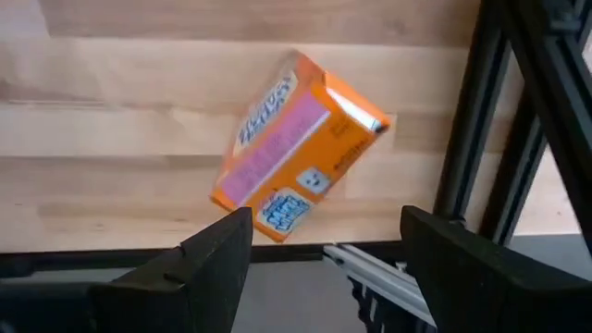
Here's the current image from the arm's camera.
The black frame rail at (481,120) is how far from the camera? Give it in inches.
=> 9.4 in.
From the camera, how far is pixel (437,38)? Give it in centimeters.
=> 23.0 cm.
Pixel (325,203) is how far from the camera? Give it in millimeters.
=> 282 mm.
